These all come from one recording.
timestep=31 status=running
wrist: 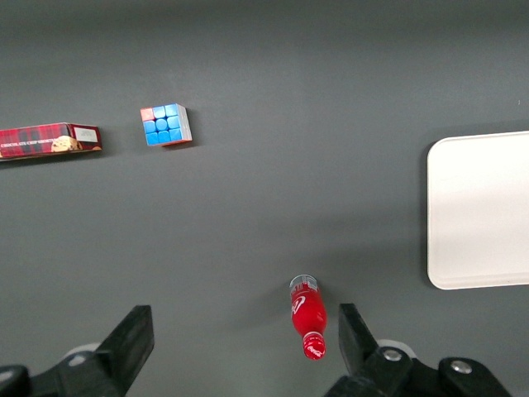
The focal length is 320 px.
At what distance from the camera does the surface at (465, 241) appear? 55.7 centimetres
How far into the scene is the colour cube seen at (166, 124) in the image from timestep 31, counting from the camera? 48.2 centimetres
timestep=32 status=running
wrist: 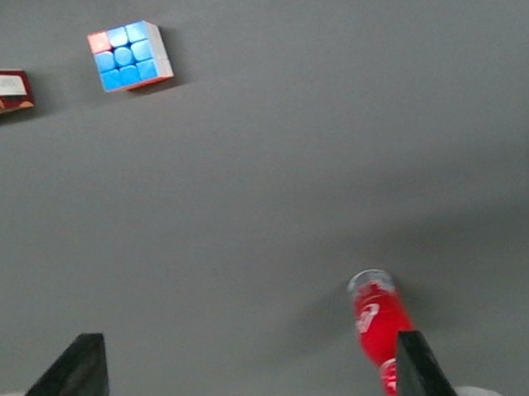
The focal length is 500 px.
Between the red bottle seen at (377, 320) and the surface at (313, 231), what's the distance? 13.1 centimetres
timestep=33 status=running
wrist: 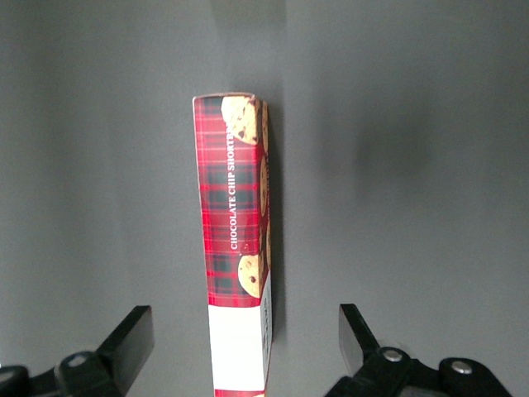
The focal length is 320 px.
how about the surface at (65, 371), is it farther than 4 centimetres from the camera Yes
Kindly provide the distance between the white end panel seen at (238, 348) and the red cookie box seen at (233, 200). 11.3 centimetres
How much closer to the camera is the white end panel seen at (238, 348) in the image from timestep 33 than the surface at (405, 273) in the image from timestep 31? 33.3 centimetres
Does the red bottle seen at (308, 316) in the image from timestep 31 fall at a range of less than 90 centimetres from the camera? Yes
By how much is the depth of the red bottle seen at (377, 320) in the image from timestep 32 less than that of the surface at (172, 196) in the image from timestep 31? 8.9 centimetres
